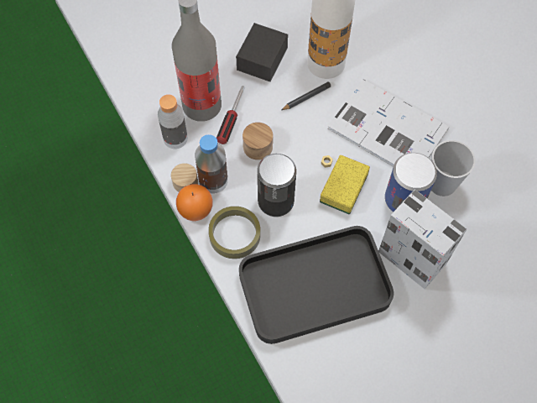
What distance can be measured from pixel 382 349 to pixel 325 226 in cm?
23.9

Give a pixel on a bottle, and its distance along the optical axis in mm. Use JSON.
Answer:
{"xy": [196, 65], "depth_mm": 1299}

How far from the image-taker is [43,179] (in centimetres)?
227.5

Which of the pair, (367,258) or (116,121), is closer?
(367,258)

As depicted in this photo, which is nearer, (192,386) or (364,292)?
(364,292)

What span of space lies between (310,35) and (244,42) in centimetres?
13.9

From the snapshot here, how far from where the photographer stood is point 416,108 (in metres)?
1.460

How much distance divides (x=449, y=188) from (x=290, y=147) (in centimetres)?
30.0

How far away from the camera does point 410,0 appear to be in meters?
1.588

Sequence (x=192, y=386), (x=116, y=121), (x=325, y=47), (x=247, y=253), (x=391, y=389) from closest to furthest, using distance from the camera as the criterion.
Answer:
(x=391, y=389) → (x=247, y=253) → (x=325, y=47) → (x=192, y=386) → (x=116, y=121)

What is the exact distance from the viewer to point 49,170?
7.505 feet

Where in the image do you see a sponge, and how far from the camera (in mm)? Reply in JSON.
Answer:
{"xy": [344, 184], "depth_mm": 1367}

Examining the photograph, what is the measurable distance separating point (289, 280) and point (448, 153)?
0.363 meters

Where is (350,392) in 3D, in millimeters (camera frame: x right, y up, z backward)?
(132, -309, -1237)

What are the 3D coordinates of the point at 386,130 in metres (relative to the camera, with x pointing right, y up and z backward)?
(0.222, 0.133, -1.439)

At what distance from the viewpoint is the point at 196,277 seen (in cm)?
214.2

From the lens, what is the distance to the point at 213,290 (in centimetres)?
212.6

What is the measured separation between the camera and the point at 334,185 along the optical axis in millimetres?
1366

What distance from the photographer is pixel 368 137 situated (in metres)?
1.433
